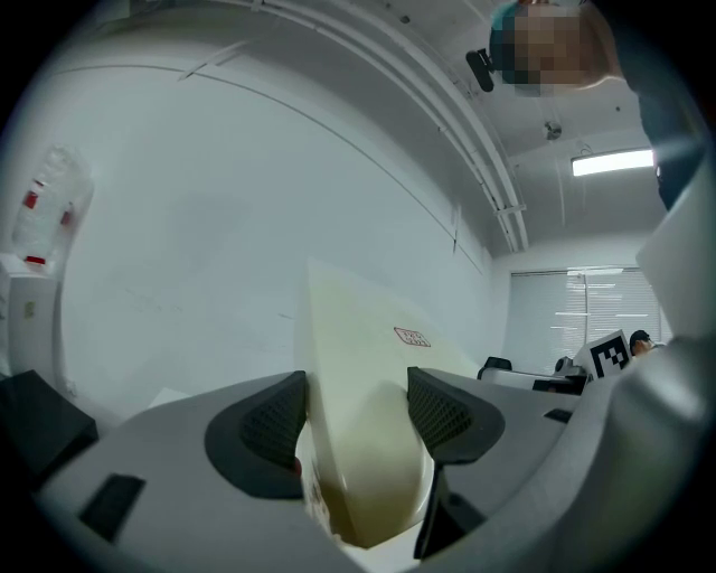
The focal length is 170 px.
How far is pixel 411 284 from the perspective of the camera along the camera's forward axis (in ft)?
3.65

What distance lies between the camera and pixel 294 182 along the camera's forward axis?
69.8cm

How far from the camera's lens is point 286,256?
2.258 ft

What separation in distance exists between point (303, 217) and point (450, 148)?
91.16 inches

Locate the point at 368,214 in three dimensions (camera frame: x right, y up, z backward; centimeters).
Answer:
(5.6, 42.2, -93.1)

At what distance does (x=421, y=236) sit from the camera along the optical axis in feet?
3.91

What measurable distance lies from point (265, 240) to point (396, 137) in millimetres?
1376

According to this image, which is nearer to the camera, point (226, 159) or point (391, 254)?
point (226, 159)

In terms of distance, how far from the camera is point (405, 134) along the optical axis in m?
1.21

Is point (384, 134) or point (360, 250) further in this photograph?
point (384, 134)

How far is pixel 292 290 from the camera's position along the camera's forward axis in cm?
70.0

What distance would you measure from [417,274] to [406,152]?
1.06m

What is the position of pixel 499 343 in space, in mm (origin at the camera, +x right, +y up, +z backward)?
(1862, -743, -1801)

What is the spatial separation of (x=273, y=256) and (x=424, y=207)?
1.18m

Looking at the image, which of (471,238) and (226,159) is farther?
(471,238)

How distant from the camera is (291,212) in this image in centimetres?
69.6

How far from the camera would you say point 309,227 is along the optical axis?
0.74m

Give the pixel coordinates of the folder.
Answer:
[368, 448]
